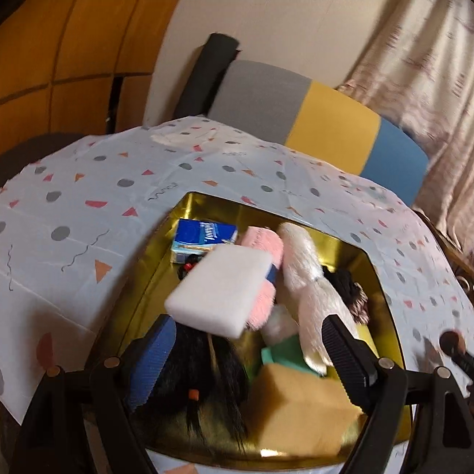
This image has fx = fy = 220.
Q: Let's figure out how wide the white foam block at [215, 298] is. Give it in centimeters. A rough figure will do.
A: I'd estimate 6cm.
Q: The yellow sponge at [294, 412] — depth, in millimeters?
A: Close to 116mm.
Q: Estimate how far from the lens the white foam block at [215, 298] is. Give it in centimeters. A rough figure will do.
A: Estimated at 15cm.
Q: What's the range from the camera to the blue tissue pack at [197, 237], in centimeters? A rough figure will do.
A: Looks like 25cm.
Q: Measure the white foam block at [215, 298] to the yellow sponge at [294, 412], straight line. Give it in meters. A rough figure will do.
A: It's about 0.10m.
